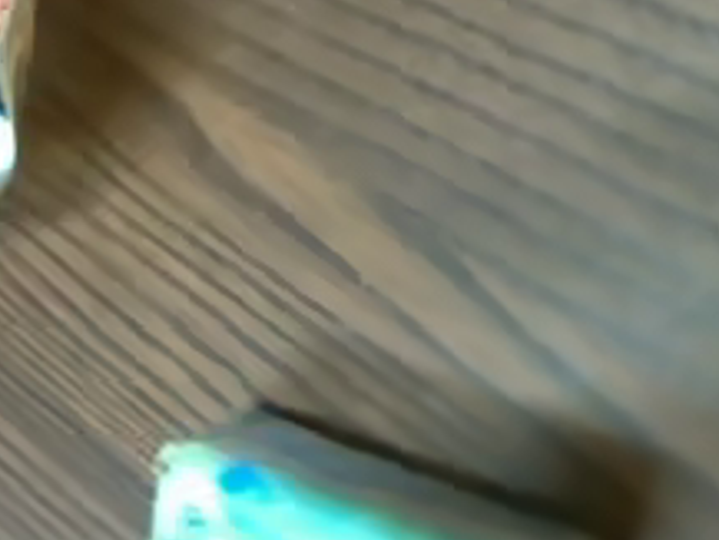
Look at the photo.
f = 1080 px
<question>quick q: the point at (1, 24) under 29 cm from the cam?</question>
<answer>Yes</answer>
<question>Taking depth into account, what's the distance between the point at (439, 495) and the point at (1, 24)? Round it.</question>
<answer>Close to 0.11 m.</answer>
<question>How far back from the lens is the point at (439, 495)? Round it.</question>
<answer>About 0.18 m from the camera.</answer>
